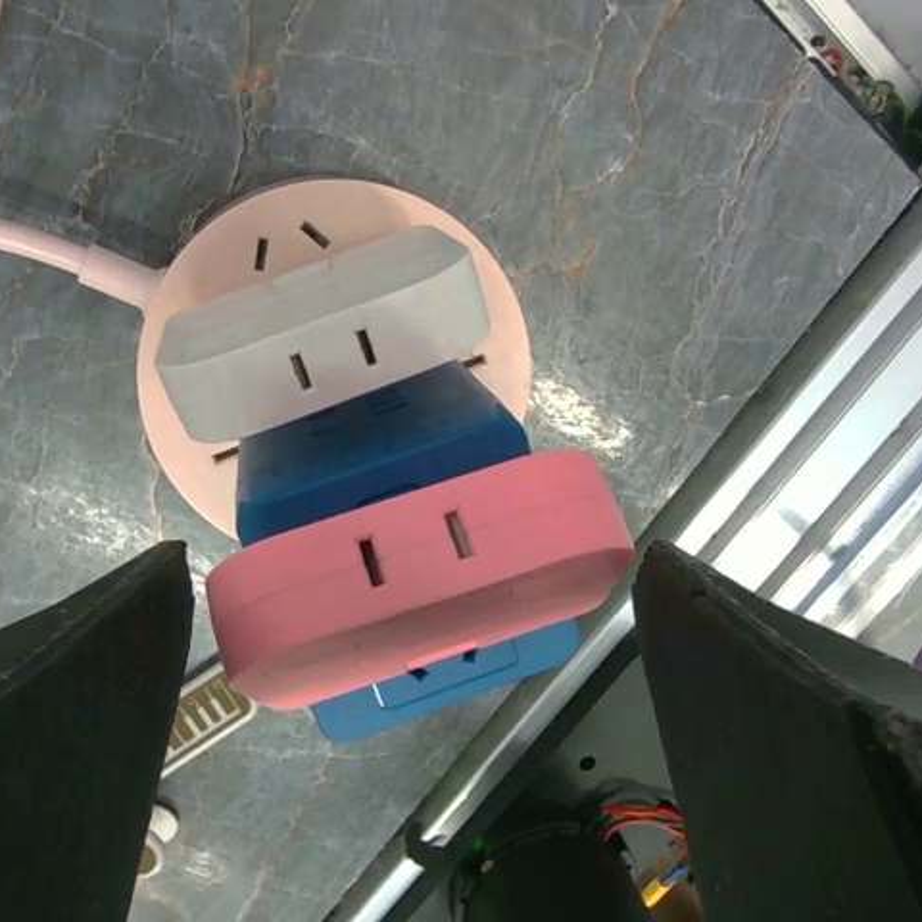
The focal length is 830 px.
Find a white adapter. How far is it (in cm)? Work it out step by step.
Position in the image: (339, 327)
Endpoints: (167, 391), (477, 277)
Apparent span = sqrt((477 - 167)**2 + (391 - 277)**2) = 330 px
Real span ~ 6.1 cm
Distance = focal length * real span / apparent span = 830 * 6.1 / 330 = 15.3 cm
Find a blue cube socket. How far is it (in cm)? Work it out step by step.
Position in the image: (373, 709)
Endpoints: (320, 727), (578, 639)
Apparent span = sqrt((578 - 320)**2 + (727 - 639)**2) = 273 px
Real span ~ 5.6 cm
Distance = focal length * real span / apparent span = 830 * 5.6 / 273 = 17.0 cm
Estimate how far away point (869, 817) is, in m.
0.073
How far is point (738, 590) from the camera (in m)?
0.116
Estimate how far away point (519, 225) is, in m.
0.236
